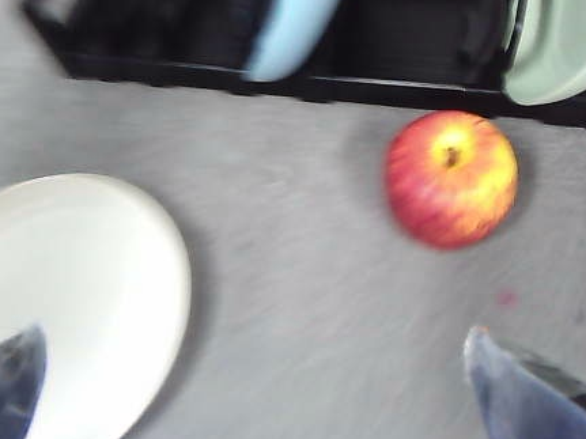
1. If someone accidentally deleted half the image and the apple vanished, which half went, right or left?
right
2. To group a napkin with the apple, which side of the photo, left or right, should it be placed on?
right
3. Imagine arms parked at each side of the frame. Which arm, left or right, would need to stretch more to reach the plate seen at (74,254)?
right
